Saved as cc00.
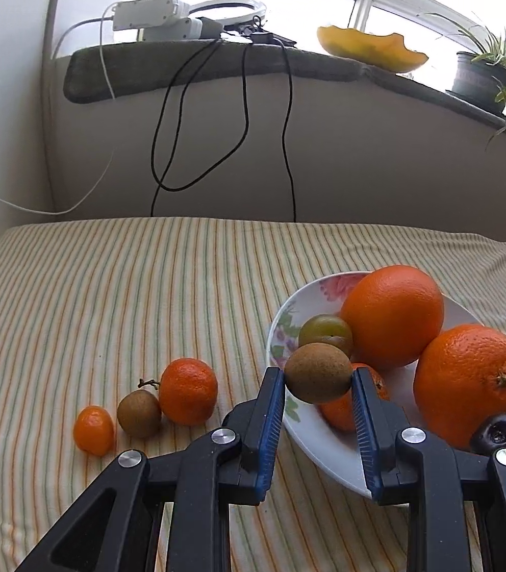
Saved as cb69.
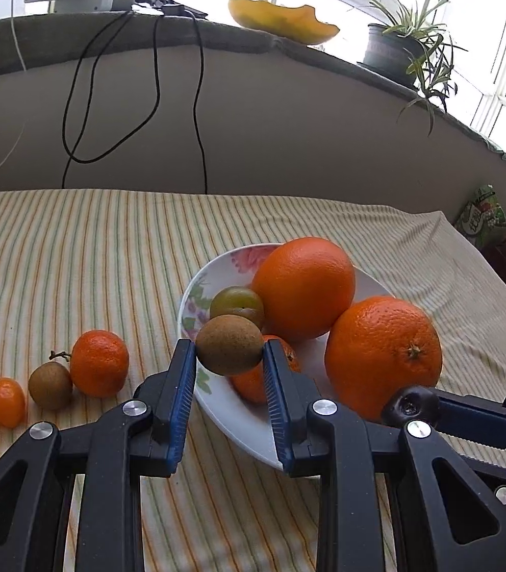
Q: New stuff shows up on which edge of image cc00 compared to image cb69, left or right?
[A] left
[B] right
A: [A]
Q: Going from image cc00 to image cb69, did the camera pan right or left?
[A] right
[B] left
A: [A]
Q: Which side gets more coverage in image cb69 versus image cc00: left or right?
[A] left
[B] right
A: [B]
